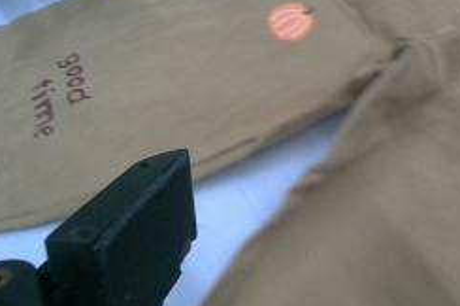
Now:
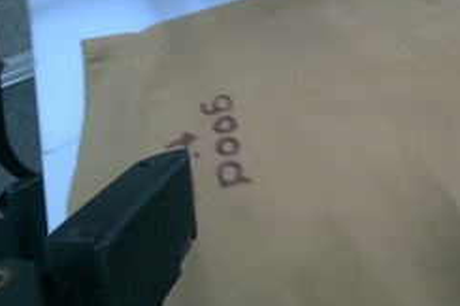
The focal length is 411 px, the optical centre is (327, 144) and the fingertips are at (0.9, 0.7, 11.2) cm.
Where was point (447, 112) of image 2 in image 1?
[224, 34]
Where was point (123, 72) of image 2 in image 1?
out of view
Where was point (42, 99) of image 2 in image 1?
out of view
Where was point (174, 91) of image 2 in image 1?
[36, 58]
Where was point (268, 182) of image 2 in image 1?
[104, 95]
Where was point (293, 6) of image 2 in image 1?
out of view
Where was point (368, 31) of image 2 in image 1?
out of view
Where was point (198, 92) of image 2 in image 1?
[55, 55]
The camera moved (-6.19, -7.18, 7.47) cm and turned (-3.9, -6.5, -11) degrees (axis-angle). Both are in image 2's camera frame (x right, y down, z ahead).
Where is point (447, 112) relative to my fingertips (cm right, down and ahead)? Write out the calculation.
Match in image 1: (224, 34)
Lens distortion: small
Without the rotation = (224, 34) rotated by (3.9, 6.5, 11) degrees = (296, -7)
Disparity in x = 296 - 447 = -151 px
Pixels from centre = 296 - 327 = -31 px
Depth = (focal length * move right - pixels from centre * move ahead) / disparity = (411 * (-6.19) - (-31) * 7.47) / (-151) = (-2544.09 - (-231.57)) / (-151) = -2312.52 / (-151) = 15.3 cm
Right of the camera = (x - centre x) * depth / focal length = (447 - 327) * 15.3 / 411 = 4.5 cm
Down from the camera = (y - centre y) * depth / focal length = (112 - 144) * 15.3 / 411 = -1.2 cm
From the fingertips = (right, down, depth) - fingertips = (4.5, -1.2, 15.3) - (0.9, 0.7, 11.2) = (3.6, -1.9, 4.1) cm
If I closed now, would that point be between the fingertips? no
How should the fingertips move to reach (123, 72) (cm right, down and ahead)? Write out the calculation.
Match in image 1: out of view, so can't triangulate
Estimated depth ≈ 17.5 cm
Right of the camera = (x - centre x) * depth / focal length = (123 - 327) * 17.5 / 411 = -8.7 cm
Down from the camera = (y - centre y) * depth / focal length = (72 - 144) * 17.5 / 411 = -3.1 cm
From the fingertips = (right, down, depth) - fingertips = (-8.7, -3.1, 17.5) - (0.9, 0.7, 11.2) = (-9.6, -3.8, 6.3) cm
If I closed now, would that point be between the fingertips? no
